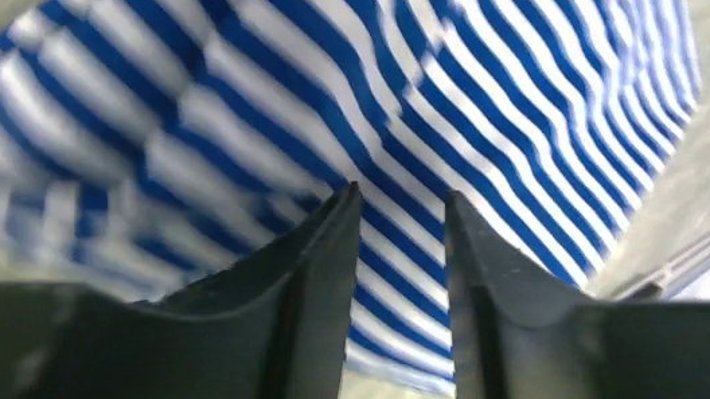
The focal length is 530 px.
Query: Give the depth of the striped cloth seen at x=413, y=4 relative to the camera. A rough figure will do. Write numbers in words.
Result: twelve centimetres
